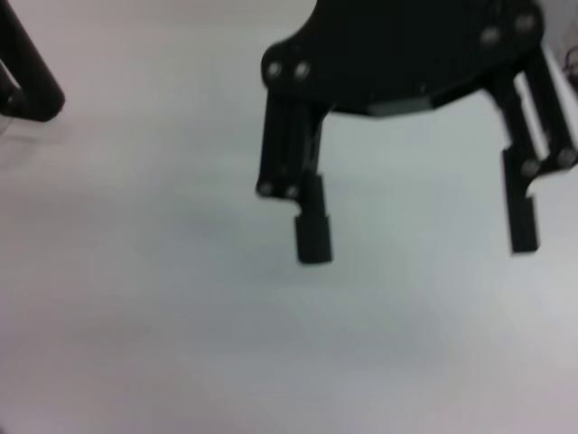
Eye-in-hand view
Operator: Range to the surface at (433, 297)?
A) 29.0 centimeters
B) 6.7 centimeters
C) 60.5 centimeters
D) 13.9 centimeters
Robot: A
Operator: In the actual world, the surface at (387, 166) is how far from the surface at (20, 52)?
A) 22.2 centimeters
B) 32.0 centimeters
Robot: A
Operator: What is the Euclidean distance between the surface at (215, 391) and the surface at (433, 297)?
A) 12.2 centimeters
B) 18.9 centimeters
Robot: A
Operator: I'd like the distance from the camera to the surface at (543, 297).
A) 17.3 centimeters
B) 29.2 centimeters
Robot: B
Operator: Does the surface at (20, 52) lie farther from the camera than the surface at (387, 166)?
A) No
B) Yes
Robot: A
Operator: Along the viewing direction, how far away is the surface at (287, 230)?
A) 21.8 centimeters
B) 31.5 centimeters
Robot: B
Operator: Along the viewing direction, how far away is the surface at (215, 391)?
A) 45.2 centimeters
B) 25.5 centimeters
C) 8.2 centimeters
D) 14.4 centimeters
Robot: B
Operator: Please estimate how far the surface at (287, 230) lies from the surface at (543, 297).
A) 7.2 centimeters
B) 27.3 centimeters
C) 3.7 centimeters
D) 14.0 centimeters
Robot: D
